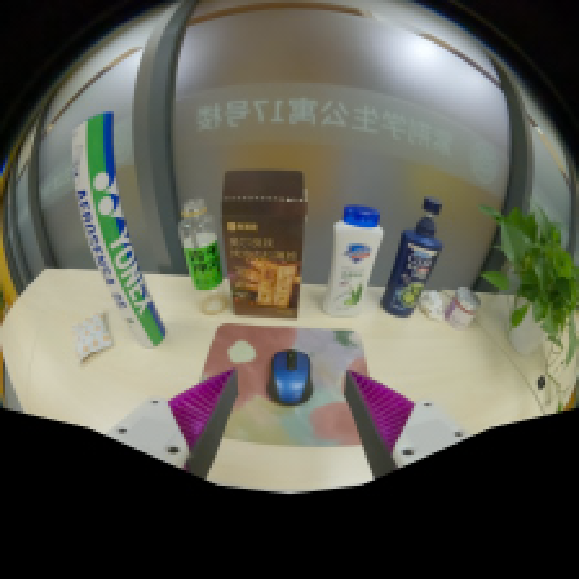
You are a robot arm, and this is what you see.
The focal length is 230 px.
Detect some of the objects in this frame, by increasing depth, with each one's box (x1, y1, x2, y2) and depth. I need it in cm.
- colorful mouse pad: [202, 323, 367, 447], 26.5 cm
- blue computer mouse: [266, 349, 313, 406], 27.7 cm
- brown box: [222, 171, 308, 318], 29.1 cm
- white plastic bottle: [323, 204, 383, 315], 31.8 cm
- clear bottle: [178, 199, 227, 315], 31.8 cm
- dark blue pump bottle: [383, 196, 442, 318], 32.8 cm
- small white jar: [445, 287, 481, 331], 36.4 cm
- small white packet: [419, 290, 445, 321], 41.3 cm

